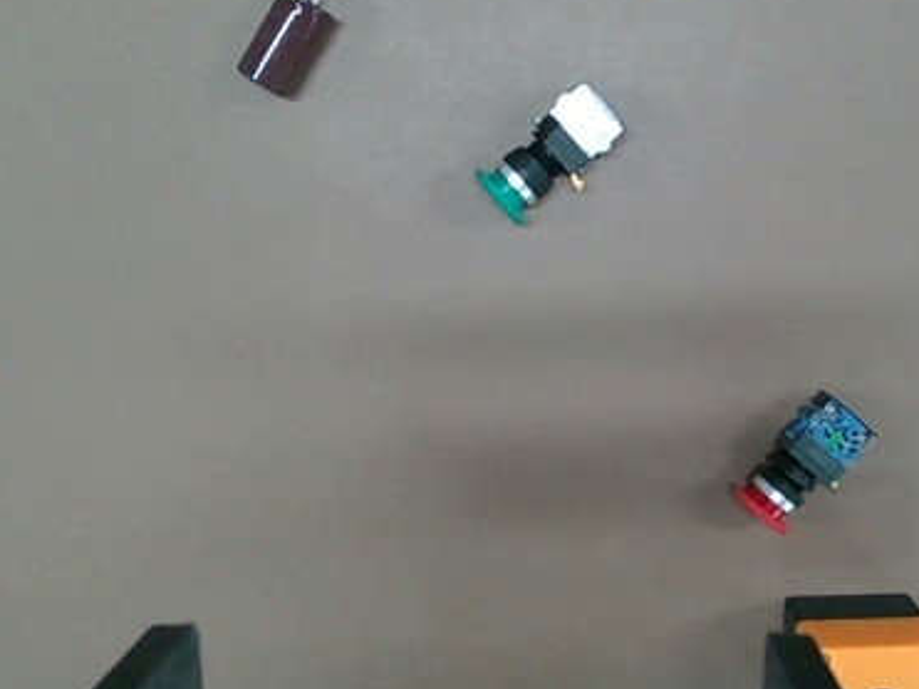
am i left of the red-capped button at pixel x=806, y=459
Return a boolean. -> true
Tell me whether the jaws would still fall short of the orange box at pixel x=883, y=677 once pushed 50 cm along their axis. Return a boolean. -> false
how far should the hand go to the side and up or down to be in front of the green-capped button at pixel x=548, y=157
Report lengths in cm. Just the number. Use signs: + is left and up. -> (-1.2, +9.6)
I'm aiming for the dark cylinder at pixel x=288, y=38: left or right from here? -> left
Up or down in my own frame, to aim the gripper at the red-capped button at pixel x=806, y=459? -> down
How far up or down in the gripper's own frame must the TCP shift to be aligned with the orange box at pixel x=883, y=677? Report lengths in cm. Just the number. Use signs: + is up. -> -17.9
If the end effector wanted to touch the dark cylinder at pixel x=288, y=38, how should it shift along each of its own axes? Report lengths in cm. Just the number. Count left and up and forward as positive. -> (+12.3, +15.8, +35.5)
